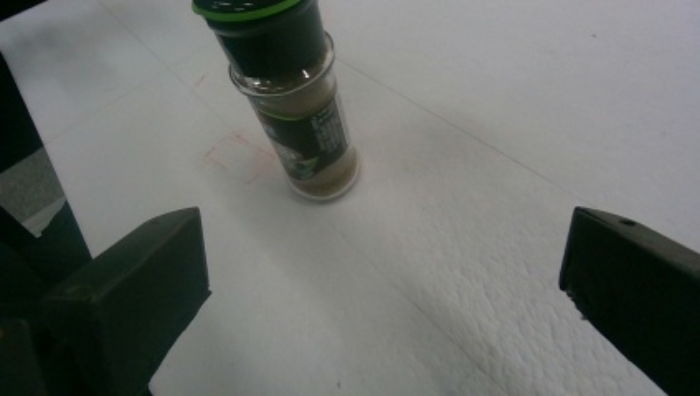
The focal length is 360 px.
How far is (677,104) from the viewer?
0.621ft

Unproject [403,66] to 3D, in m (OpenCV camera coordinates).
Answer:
(0.037, -0.090, 0.245)

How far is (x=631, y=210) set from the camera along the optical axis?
16.2 centimetres

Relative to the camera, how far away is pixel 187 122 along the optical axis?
0.251 metres

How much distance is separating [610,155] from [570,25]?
114mm

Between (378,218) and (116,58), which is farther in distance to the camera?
(116,58)

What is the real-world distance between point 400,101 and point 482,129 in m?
0.054

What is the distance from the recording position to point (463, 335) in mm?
146

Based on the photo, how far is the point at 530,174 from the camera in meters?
0.182

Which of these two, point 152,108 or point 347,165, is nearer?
point 347,165

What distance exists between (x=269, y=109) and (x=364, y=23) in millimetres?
181

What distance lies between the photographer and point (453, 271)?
16.1 centimetres

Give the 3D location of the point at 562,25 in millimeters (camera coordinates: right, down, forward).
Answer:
(144, -117, 242)

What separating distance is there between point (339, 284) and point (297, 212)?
0.048m

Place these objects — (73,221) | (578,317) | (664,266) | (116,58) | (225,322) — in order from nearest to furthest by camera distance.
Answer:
(664,266) → (578,317) → (225,322) → (73,221) → (116,58)

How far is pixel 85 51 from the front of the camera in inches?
13.02

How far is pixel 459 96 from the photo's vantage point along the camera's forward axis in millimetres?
221
